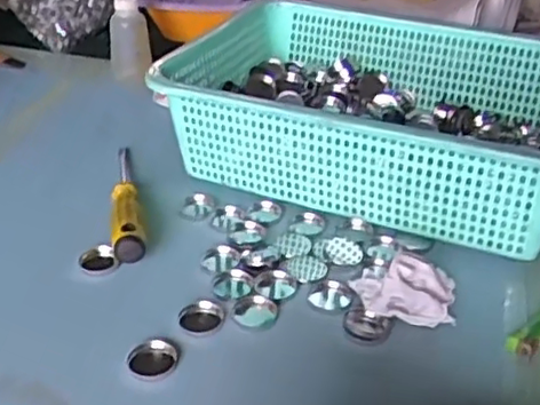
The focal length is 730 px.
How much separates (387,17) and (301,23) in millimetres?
106

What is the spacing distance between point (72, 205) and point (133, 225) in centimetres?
32.0

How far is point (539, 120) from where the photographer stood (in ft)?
2.606

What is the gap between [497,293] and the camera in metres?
0.651

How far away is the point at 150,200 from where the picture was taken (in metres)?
0.707

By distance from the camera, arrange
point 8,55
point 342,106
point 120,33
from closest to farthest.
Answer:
point 342,106, point 120,33, point 8,55

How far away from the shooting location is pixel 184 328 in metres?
0.554

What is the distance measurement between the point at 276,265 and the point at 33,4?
659mm

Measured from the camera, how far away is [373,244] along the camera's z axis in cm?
67.1

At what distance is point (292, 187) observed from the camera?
686 mm

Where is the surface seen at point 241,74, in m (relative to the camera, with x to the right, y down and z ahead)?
(-0.033, -0.151, 0.859)

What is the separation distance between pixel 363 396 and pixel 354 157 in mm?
201

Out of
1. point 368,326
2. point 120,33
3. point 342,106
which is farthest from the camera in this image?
point 120,33

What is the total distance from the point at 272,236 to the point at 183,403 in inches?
7.91

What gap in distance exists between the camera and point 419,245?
65.8 cm

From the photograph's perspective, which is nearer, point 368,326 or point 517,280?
point 368,326

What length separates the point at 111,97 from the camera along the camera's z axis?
0.934 metres

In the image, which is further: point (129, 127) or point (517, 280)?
point (129, 127)

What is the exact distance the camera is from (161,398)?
19.69 inches

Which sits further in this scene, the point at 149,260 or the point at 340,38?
the point at 340,38

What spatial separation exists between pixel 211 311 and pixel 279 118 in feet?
0.579

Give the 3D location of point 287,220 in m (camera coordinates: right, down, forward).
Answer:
(0.017, 0.016, 0.689)

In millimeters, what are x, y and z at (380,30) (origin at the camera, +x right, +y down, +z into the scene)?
(127, -199, 836)
